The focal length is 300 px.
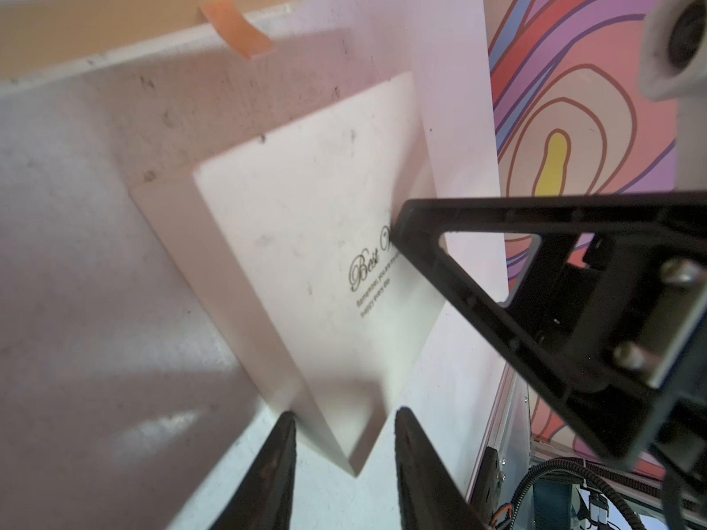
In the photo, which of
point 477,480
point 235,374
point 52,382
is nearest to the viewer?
point 52,382

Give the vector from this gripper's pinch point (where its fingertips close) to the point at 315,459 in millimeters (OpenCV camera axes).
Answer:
(-13, 29, 31)

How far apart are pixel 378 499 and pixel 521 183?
374 millimetres

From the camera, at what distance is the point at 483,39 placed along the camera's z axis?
0.909ft

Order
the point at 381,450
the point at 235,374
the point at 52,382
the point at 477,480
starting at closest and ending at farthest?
the point at 52,382
the point at 235,374
the point at 381,450
the point at 477,480

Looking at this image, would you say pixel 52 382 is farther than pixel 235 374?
No

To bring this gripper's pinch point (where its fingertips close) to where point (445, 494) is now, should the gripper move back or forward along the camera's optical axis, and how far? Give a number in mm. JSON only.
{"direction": "back", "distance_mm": 32}

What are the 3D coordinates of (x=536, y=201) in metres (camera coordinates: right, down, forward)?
(0.056, -0.018, 0.093)

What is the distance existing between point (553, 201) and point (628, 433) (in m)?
0.062

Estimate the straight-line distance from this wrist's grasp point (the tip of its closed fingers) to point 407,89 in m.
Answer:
0.110

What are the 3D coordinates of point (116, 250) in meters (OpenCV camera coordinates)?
(-0.056, -0.003, 0.068)

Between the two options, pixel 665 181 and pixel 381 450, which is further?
pixel 665 181

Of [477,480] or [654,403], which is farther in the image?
[477,480]

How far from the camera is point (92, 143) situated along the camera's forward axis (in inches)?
2.45

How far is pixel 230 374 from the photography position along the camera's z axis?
94mm

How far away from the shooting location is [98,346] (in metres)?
0.066

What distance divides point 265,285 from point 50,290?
4.4cm

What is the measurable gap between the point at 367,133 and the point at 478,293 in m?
0.058

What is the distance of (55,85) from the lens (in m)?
0.057

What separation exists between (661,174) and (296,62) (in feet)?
1.292

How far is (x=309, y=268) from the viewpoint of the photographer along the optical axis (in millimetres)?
73

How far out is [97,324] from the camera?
6.6 cm

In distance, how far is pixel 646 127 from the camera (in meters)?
0.304

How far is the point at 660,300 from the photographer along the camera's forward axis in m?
0.085

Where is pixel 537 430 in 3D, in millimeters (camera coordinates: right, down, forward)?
(346, 293, 582)

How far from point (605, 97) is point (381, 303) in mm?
369

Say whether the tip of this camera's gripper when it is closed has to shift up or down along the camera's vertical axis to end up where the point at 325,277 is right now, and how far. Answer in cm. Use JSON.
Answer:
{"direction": "up", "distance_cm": 4.6}
